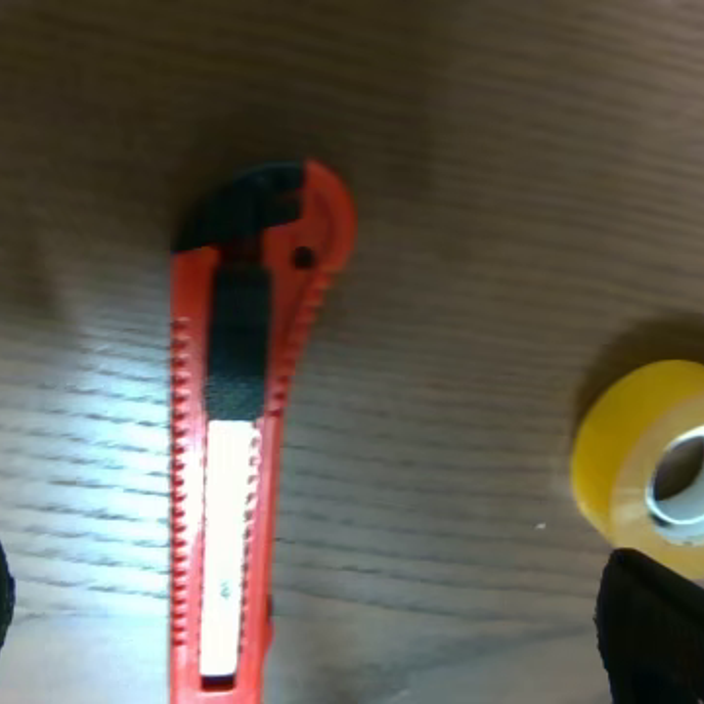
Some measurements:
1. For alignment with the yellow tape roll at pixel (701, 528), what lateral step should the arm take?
0.106 m right
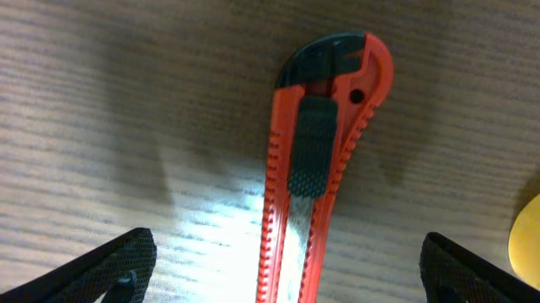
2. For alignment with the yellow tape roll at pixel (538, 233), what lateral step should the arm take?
0.100 m right
